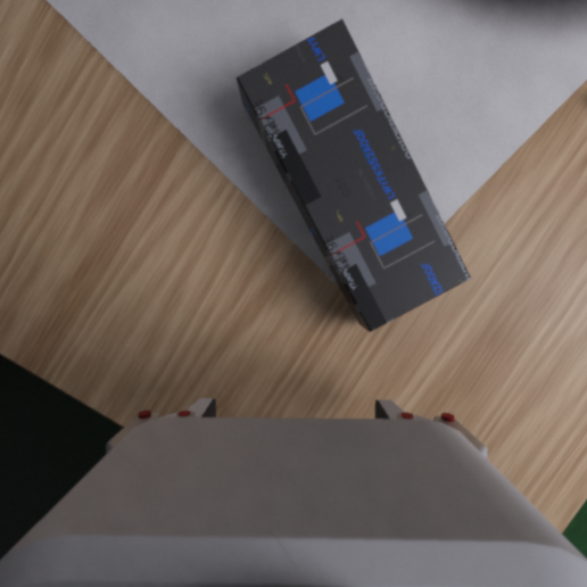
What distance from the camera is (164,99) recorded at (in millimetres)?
150

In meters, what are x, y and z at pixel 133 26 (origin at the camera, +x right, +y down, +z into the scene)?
(-0.072, -0.121, 0.147)

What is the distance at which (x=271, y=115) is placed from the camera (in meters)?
0.130

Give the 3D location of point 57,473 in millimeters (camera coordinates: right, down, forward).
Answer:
(-198, 151, 273)

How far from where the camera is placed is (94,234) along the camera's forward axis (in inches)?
6.07

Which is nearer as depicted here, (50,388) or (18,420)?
(18,420)

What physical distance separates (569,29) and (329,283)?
6.30 inches

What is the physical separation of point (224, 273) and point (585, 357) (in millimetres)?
182

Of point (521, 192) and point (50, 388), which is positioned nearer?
point (521, 192)

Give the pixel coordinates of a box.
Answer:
(352, 176)

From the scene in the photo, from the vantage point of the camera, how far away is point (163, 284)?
15.7 centimetres

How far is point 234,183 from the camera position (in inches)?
6.03

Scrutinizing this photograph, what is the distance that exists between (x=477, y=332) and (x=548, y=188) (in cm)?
7.6

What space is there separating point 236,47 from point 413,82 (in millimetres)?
83

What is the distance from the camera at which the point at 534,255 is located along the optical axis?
0.524 ft

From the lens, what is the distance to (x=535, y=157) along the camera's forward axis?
156mm

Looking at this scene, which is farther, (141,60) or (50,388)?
(50,388)

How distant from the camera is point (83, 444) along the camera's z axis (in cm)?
31.5
